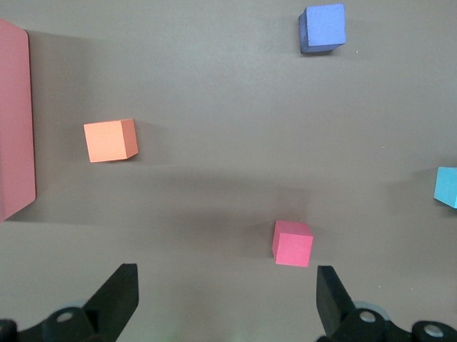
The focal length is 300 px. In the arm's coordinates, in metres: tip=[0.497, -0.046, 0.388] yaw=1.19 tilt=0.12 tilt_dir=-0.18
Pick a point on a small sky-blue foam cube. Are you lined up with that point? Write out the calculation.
Small sky-blue foam cube: at (322, 33)
Going straight down, the gripper lands at: (237, 148)
Error right in the picture ≈ 0.137 m
Error up in the picture ≈ 0.186 m
Picture right, in the arm's axes = (cos(yaw), sin(yaw)) = (cos(1.19), sin(1.19)) = (0.372, 0.928)
Picture up, in the arm's axes = (-sin(yaw), cos(yaw)) = (-0.928, 0.372)
Move = error right × picture right + error up × picture up = 0.137 × (0.372, 0.928) + 0.186 × (-0.928, 0.372) = (-0.122, 0.196) m
Target = tip + move = (0.497, -0.046) + (-0.122, 0.196) = (0.375, 0.150) m
Length of the move = √((-0.122)² + 0.196²) = 0.231 m
Lined up (within 0.02 m)? 0.231 ≥ 0.02, so no
